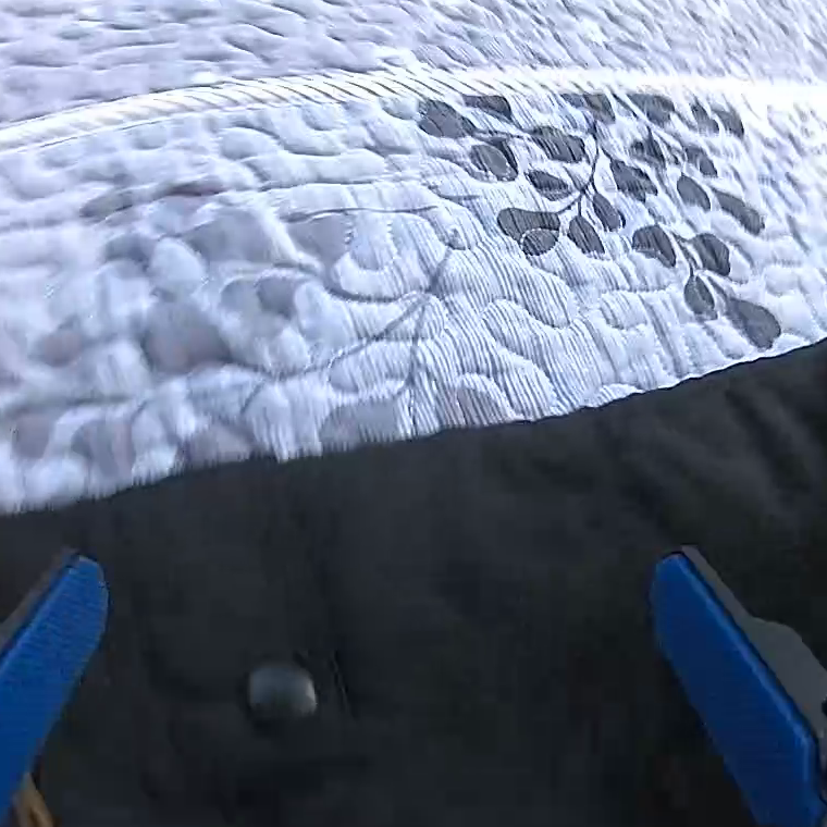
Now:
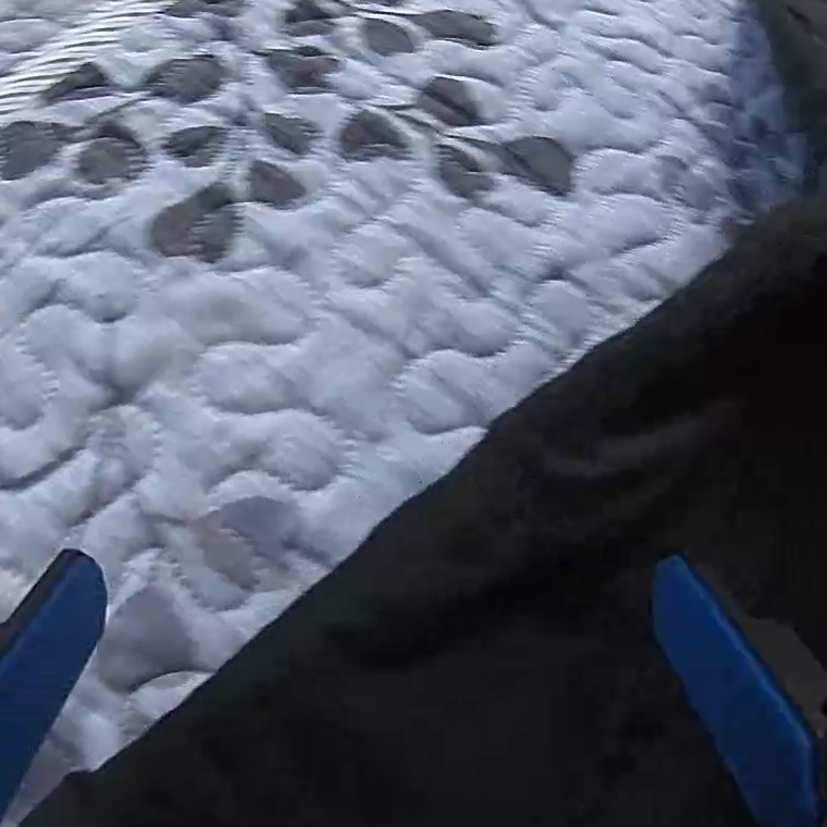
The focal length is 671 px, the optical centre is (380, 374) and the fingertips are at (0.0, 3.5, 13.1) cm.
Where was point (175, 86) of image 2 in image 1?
[550, 144]
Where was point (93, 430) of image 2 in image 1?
[408, 296]
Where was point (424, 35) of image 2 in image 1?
[716, 204]
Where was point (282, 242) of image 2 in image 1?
[574, 269]
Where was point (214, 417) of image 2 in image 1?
[485, 336]
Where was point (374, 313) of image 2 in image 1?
[609, 343]
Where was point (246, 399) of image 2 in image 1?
[510, 340]
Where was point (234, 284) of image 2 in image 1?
[536, 274]
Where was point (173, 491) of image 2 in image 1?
[439, 359]
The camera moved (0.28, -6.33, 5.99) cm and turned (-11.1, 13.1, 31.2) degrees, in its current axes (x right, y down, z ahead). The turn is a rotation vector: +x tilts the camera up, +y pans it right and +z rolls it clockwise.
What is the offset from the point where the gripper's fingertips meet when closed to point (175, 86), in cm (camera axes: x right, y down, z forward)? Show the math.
Match in image 1: (550, 144)
Lens distortion: large, but it has little effect on this depth
Corrected for the turn = (550, 144) rotated by (11.1, -13.1, -31.2) degrees = (217, -24)
Shift in y = -24 − 86 = -110 px
Pixels from centre = -24 − 374 = -398 px
Depth = (focal length × move down − pixels from centre × move ahead) / shift = (671 × (-6.33) − (-398) × 5.99) / (-110) = (-4247.43 − (-2384.02)) / (-110) = -1863.41 / (-110) = 16.9 cm
Right of the camera ≈ -5.7 cm
Down from the camera ≈ -8.1 cm
Offset = (right, down, depth) − fingertips = (-5.7, -8.1, 16.9) − (0.0, 3.5, 13.1) = (-5.7, -11.6, 3.8) cm
Between the fingers? no
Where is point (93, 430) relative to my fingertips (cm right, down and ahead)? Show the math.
Match in image 1: (408, 296)
Lens distortion: large, but it has little effect on this depth
Corrected for the turn = (408, 296) rotated by (11.1, -13.1, -31.2) degrees = (174, 201)
Shift in y = 201 − 430 = -229 px
Pixels from centre = 201 − 374 = -173 px
Depth = (focal length × move down − pixels from centre × move ahead) / shift = (671 × (-6.33) − (-173) × 5.99) / (-229) = (-4247.43 − (-1036.27)) / (-229) = -3211.16 / (-229) = 14.0 cm
Right of the camera ≈ -6.4 cm
Down from the camera ≈ 1.3 cm
Offset = (right, down, depth) − fingertips = (-6.4, 1.3, 14.0) − (0.0, 3.5, 13.1) = (-6.4, -2.2, 0.9) cm
Between the fingers? no
